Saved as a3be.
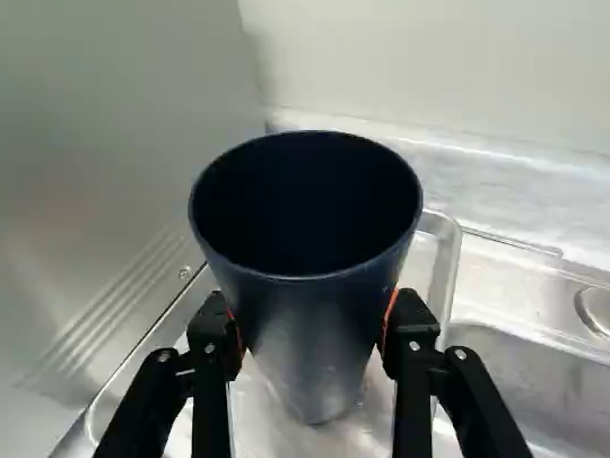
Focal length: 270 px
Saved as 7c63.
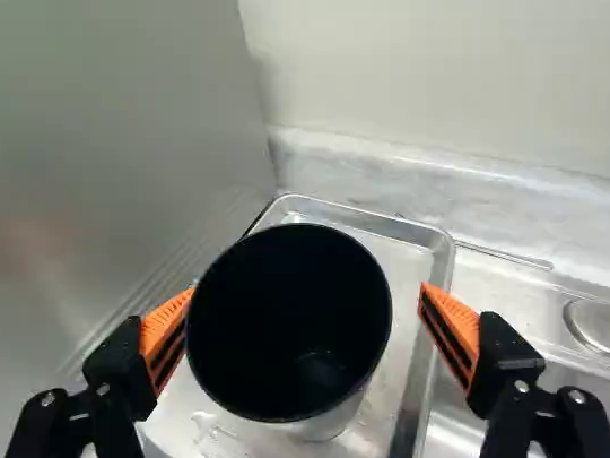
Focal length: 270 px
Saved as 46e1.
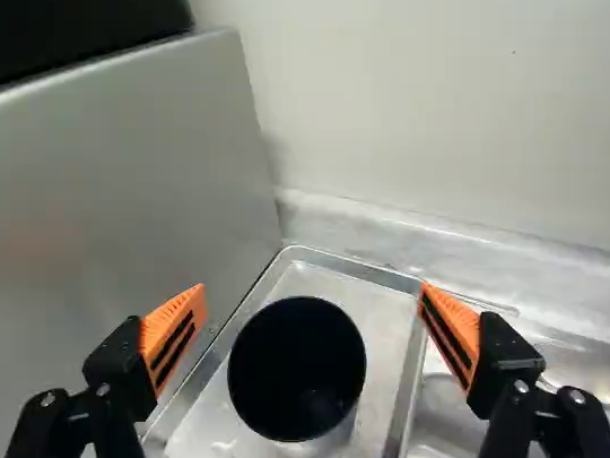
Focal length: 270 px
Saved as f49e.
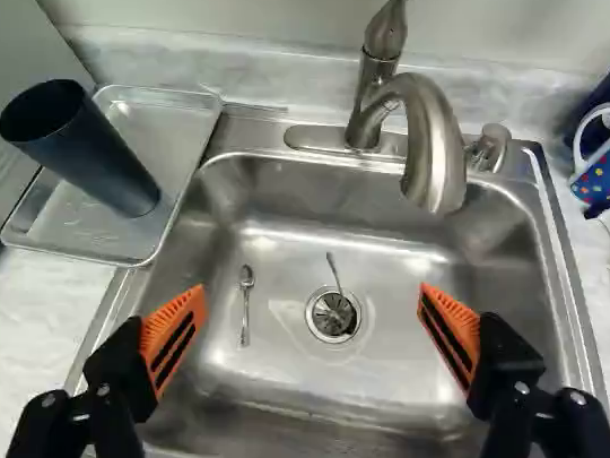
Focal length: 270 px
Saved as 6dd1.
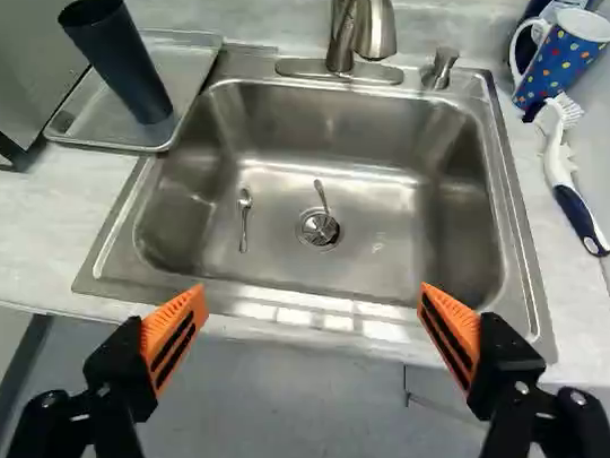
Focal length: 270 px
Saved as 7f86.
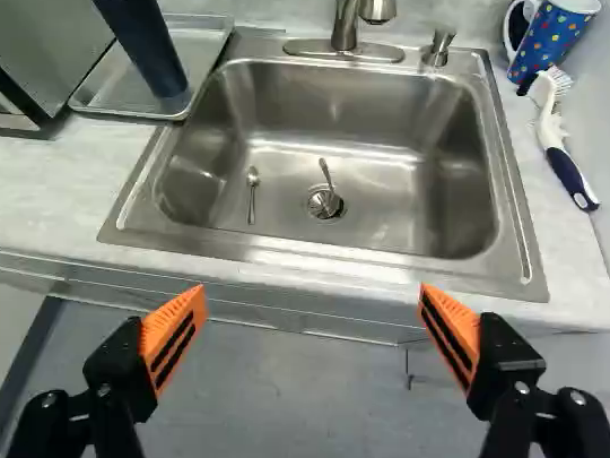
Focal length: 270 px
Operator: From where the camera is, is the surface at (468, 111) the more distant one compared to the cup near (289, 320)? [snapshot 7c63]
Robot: yes
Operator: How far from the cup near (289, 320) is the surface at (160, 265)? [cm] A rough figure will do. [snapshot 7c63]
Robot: 12 cm or so.
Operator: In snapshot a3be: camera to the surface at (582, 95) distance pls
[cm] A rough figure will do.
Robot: About 22 cm.
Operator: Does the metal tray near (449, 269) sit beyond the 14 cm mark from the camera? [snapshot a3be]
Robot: yes
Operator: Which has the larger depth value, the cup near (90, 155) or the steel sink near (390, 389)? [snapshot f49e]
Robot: It would be the steel sink.
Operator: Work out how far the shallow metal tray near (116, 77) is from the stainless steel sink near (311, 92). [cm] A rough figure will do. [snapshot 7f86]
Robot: It's about 41 cm.
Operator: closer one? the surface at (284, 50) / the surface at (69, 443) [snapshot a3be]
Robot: That's the surface at (69, 443).
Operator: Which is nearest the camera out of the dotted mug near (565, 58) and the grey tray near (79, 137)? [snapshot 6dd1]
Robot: The dotted mug is closer.
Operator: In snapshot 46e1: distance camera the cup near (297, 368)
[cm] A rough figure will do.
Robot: Somewhere near 25 cm.
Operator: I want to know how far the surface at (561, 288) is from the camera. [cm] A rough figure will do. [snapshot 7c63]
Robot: Looks like 28 cm.
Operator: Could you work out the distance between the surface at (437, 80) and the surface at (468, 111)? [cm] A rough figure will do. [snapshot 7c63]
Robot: About 4 cm, straight-line.
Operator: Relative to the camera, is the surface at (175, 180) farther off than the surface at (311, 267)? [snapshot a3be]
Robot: yes
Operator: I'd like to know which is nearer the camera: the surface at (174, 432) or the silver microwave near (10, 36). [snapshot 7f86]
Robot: The silver microwave near (10, 36).
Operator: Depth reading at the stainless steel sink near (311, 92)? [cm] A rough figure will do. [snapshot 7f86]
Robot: It's 62 cm away.
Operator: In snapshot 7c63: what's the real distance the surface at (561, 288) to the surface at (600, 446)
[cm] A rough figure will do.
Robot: Roughly 27 cm.
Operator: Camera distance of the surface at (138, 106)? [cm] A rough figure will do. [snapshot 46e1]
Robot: Estimated at 19 cm.
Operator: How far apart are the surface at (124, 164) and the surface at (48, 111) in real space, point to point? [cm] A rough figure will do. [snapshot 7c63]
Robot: Roughly 5 cm in a straight line.
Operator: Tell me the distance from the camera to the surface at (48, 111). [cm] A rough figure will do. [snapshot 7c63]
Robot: I'd estimate 14 cm.
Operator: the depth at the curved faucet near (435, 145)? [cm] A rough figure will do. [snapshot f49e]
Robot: The depth is 20 cm.
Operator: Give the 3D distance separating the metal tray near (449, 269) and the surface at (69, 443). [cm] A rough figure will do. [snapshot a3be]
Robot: Around 36 cm, point to point.
